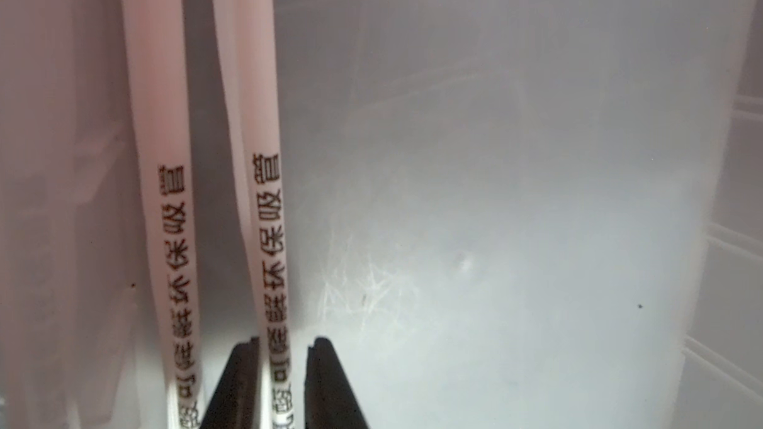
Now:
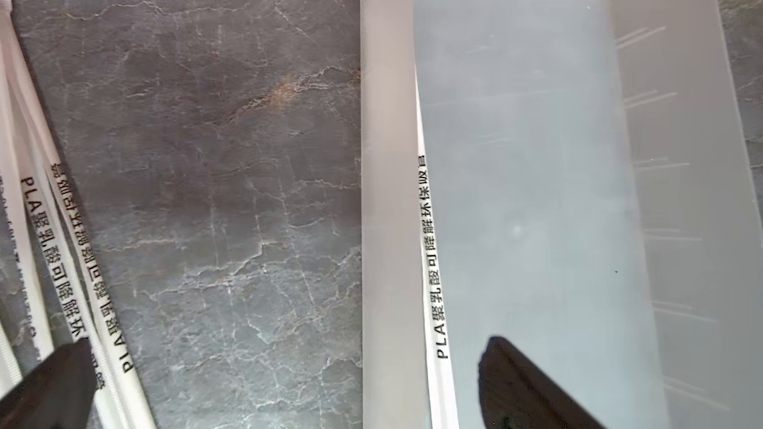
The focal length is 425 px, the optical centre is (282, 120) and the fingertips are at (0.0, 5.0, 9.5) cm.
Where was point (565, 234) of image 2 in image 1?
[568, 266]
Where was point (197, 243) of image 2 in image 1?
out of view
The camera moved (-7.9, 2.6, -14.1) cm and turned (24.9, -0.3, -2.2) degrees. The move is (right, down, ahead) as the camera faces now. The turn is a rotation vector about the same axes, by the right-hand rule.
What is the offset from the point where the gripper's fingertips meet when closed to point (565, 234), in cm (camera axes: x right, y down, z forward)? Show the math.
Same point in image 1: (568, 266)
Lens distortion: small
Corrected for the turn = (568, 266) rotated by (-24.9, 0.3, 2.2) degrees = (652, 547)
Parallax in y = 547 − 234 = 313 px
Pixels from centre = 547 − 120 = 427 px
Depth = (focal length × move down − pixels from centre × move ahead) ÷ parallax = (425 × 2.6 − 427 × (-14.1)) ÷ 313 = (1105 − (-6020.7)) ÷ 313 = 7125.7 ÷ 313 = 22.8 cm
Right of the camera ≈ 15.3 cm
Down from the camera ≈ 5.7 cm
From the fingertips = (right, down, depth) − fingertips = (15.3, 5.7, 22.8) − (0.0, 5.0, 9.5) = (15.3, 0.7, 13.3) cm
Would the fingertips close on that exact spot? no
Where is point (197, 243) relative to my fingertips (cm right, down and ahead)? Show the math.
Same point in image 1: out of view, so can't triangulate
Depth by eye ≈ 20.0 cm
Right of the camera ≈ -4.0 cm
Down from the camera ≈ 5.4 cm
From the fingertips = (right, down, depth) − fingertips = (-4.0, 5.4, 20.0) − (0.0, 5.0, 9.5) = (-4.0, 0.4, 10.5) cm
Would the fingertips close on that exact spot? no
